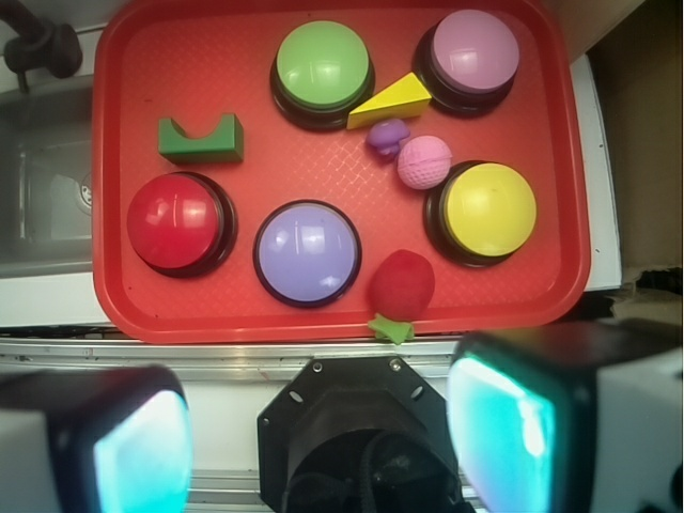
Give the depth of the spot at [197, 286] relative to the camera. -> Approximately 29.2 centimeters
Depth to the spot at [395, 337], please. -> Approximately 26.4 centimeters
Let me check the distance from the spot at [18, 227] to the spot at [197, 286]. -> Approximately 18.6 centimeters
is the camera less than 40 centimeters away from the spot at [63, 352]
Reply YES or NO. -> YES
is the spot at [471, 216] further away than 60 centimeters from cam
Reply YES or NO. -> NO
what is distance of the spot at [41, 185] to the camera -> Approximately 30.6 centimeters
